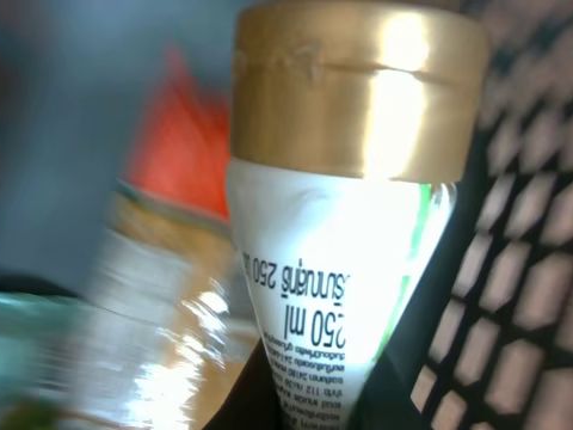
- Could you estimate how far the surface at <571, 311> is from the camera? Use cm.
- 13.5 centimeters.
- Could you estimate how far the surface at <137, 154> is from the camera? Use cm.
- 21.6 centimeters.
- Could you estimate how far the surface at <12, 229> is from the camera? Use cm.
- 20.5 centimeters.
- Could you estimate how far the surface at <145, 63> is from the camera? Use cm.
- 21.5 centimeters.
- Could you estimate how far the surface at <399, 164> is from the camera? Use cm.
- 5.4 centimeters.
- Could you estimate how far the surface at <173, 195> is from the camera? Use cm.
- 19.6 centimeters.
